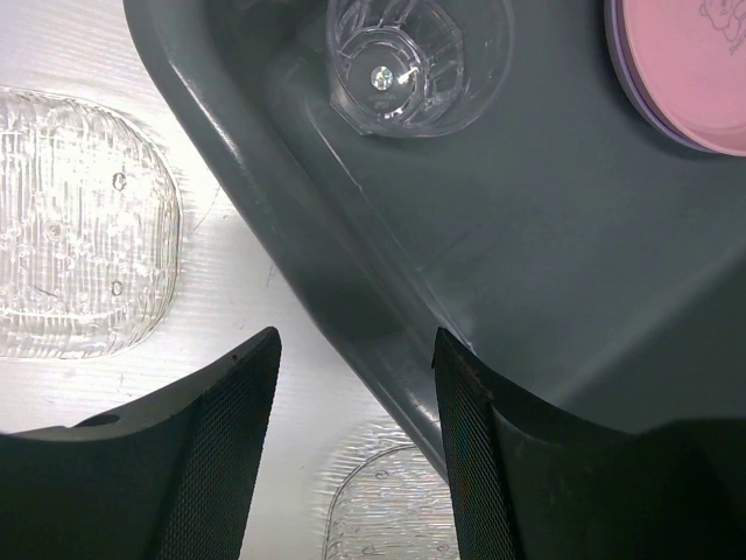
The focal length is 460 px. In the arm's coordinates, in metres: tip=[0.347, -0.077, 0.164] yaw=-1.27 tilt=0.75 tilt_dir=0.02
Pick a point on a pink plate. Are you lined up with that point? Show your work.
Pink plate: at (688, 43)
Spot straight below the gripper: (349, 329)
Error right in the image ≈ 0.260 m
Error up in the image ≈ 0.152 m
Image right, in the arm's axes = (cos(yaw), sin(yaw)) = (cos(-1.27), sin(-1.27)) = (0.296, -0.955)
Image up, in the arm's axes = (-sin(yaw), cos(yaw)) = (0.955, 0.296)
Move = error right × image right + error up × image up = 0.260 × (0.296, -0.955) + 0.152 × (0.955, 0.296) = (0.222, -0.203) m
Goal = tip + move = (0.347, -0.077) + (0.222, -0.203) = (0.569, -0.280) m
Length of the move = √(0.222² + (-0.203)²) = 0.301 m
Lined up (within 0.02 m)? 0.301 ≥ 0.02, so no
